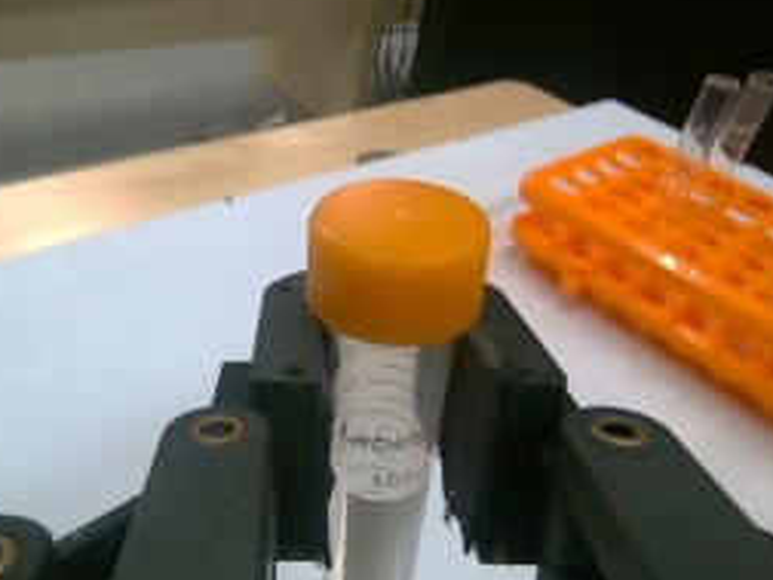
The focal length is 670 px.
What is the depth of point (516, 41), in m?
1.36
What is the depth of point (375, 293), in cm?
7.8
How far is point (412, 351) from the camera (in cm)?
8.2
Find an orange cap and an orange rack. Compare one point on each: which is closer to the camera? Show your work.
Orange cap: at (397, 231), depth: about 8.1 cm
Orange rack: at (676, 262), depth: about 30.7 cm
Compare the depths: 8.1 < 30.7
Answer: orange cap
